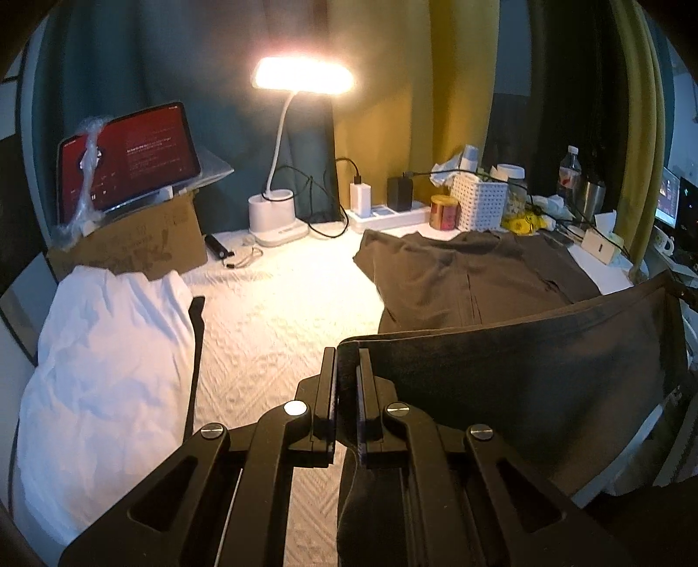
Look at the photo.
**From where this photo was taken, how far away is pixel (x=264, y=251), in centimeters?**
43.8 centimeters.

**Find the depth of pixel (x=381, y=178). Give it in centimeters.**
50.3 centimeters.

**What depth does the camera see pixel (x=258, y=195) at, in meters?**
0.465 meters.

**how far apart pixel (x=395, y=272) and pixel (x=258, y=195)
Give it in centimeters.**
30.1 centimeters.

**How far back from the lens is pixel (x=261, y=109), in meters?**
0.357 meters.

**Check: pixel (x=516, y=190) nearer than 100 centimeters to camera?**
Yes.

